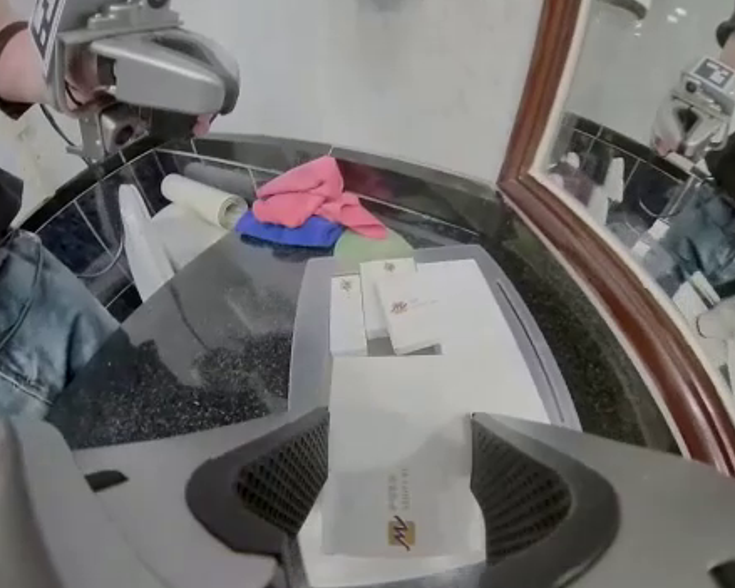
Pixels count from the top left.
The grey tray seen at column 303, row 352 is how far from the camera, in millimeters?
The camera sees the grey tray seen at column 303, row 352 at a depth of 184 millimeters.
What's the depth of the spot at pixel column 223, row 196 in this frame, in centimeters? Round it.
The spot at pixel column 223, row 196 appears at a camera distance of 53 centimeters.
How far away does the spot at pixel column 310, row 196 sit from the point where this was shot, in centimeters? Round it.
In this image, the depth of the spot at pixel column 310, row 196 is roughly 32 centimeters.
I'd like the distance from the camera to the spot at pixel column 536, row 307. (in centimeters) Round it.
The estimated depth of the spot at pixel column 536, row 307 from the camera is 20 centimeters.
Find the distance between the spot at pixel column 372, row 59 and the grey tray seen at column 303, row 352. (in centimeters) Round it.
As the crow flies, the spot at pixel column 372, row 59 to the grey tray seen at column 303, row 352 is 29 centimeters.
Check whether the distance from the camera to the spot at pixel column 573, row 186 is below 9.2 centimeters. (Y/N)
N
